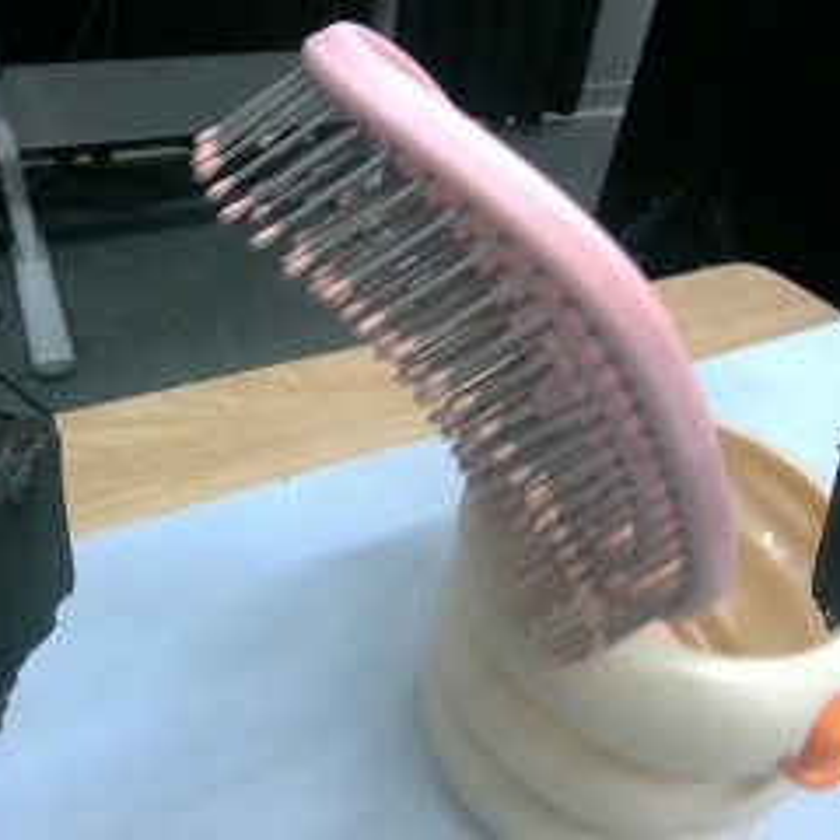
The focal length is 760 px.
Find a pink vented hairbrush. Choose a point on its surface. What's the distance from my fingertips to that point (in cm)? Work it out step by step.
Where the fingertips would meet: at (438, 434), depth ≈ 11.2 cm
Pink vented hairbrush: at (446, 250), depth ≈ 8.9 cm
Forward = object depth - fingertip depth = 8.9 - 11.2 = -2.3 cm
Right of the fingertips ≈ -0.1 cm
Down from the fingertips ≈ -2.2 cm
Straight-line distance = √(forward² + right² + down²) = √((-2.3)² + (-0.1)² + (-2.2)²) = 3.2 cm
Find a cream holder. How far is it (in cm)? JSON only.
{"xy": [635, 743], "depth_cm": 15.4}
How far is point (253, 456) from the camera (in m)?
0.345
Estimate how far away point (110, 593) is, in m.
0.261
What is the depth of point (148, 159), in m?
1.966
